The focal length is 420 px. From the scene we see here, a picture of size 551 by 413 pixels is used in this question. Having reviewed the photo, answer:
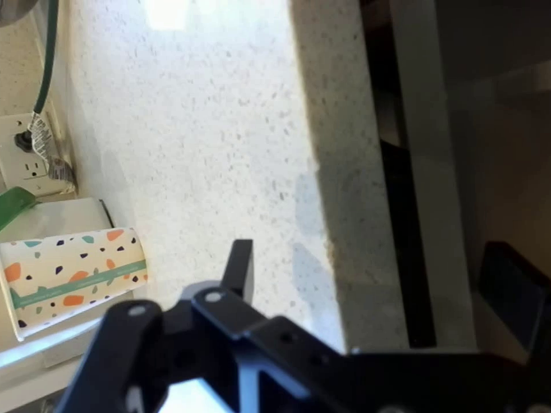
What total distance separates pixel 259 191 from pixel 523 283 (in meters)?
0.11

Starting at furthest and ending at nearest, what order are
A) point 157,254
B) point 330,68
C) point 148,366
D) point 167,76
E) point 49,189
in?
point 49,189
point 157,254
point 167,76
point 330,68
point 148,366

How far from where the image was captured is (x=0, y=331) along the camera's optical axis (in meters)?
0.41

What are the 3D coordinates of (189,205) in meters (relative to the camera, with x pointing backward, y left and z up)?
(-0.275, 0.056, 0.001)

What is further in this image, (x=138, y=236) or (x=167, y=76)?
(x=138, y=236)

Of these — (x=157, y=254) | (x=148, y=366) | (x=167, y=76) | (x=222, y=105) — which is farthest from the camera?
(x=157, y=254)

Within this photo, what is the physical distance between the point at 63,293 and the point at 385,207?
301 mm

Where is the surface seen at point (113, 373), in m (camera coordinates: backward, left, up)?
(-0.087, 0.033, -0.034)

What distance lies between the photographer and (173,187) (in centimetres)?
29.3

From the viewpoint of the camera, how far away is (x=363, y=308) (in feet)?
0.56

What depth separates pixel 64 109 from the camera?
0.60m

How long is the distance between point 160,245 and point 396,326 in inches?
9.03

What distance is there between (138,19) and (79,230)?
0.28 meters

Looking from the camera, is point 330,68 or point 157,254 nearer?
point 330,68

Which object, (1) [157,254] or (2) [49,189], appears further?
(2) [49,189]

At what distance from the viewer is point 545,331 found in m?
0.09

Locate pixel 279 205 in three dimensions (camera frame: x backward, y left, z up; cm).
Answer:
(-18.2, -0.2, 0.1)

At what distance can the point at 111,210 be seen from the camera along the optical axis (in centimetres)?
49.4

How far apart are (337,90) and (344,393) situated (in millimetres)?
117

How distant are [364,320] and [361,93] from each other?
9.2 cm

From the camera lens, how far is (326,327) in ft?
0.57

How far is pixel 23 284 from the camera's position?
0.34 meters

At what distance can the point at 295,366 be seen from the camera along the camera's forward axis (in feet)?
0.27
